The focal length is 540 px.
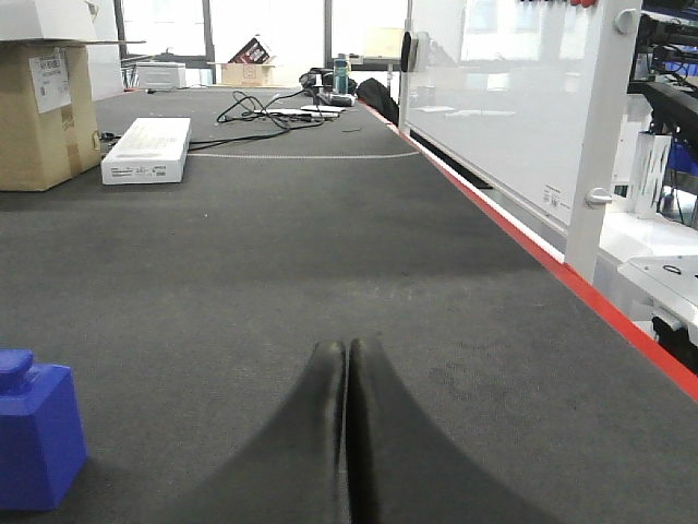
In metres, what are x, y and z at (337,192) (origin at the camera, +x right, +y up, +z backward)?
(-0.020, 0.095, -0.993)

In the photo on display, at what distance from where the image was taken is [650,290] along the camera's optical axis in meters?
1.27

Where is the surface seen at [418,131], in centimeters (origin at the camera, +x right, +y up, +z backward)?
(20.7, 33.6, -160.7)

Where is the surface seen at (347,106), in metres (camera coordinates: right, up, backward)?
(-0.006, 0.630, -2.466)

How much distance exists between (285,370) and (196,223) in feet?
1.40

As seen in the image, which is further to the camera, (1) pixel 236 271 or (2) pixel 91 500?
(1) pixel 236 271

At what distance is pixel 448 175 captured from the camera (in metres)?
1.16

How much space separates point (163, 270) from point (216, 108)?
1.72 meters

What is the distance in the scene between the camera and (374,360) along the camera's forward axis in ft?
0.36

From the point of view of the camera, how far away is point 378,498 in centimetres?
6.9

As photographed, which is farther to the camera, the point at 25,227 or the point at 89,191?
the point at 89,191

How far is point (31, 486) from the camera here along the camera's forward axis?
30.6 cm

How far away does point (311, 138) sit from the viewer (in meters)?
1.57

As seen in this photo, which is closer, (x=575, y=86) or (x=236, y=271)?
(x=236, y=271)

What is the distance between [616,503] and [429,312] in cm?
25.6

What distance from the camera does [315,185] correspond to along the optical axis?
1051 millimetres

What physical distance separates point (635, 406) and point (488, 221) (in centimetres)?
46.3

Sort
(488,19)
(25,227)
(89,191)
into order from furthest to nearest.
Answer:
1. (488,19)
2. (89,191)
3. (25,227)

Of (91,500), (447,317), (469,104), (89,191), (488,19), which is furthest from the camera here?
(469,104)

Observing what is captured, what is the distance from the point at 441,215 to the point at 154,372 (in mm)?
551

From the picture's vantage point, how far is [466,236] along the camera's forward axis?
30.68 inches

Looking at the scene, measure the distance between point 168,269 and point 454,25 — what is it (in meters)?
0.93

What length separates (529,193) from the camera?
0.84 m
